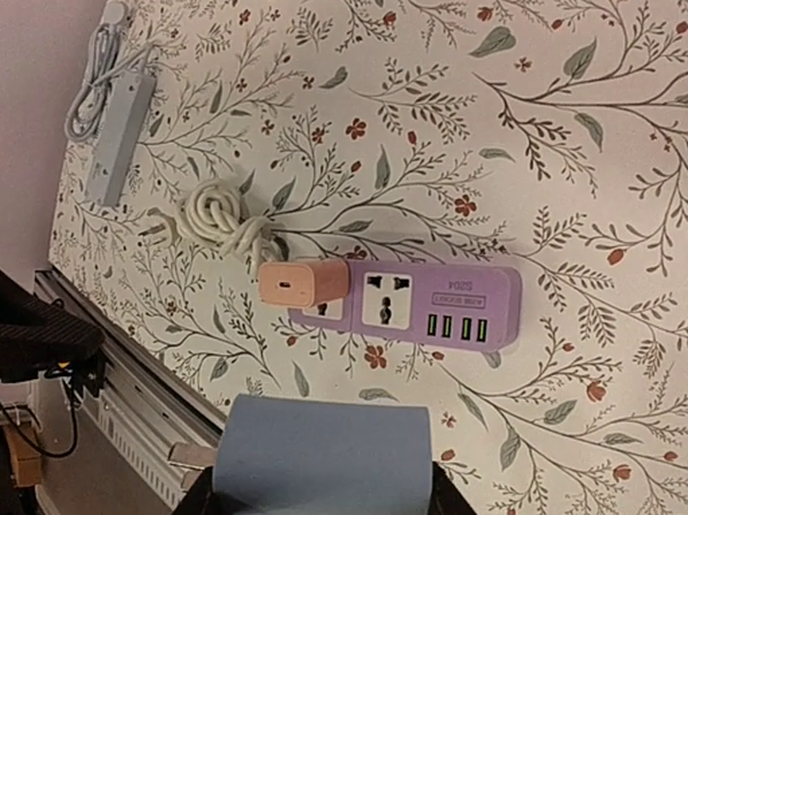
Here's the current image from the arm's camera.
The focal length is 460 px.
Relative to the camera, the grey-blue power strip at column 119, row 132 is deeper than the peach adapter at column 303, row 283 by 222 mm.
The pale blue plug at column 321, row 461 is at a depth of 82 mm.
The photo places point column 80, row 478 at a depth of 606 mm.
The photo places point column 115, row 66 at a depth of 570 mm.
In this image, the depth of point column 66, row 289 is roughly 629 mm.
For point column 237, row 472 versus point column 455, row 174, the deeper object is point column 455, row 174.
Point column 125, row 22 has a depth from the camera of 564 mm.
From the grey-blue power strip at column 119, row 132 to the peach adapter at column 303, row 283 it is 369 mm.
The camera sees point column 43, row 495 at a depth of 728 mm.
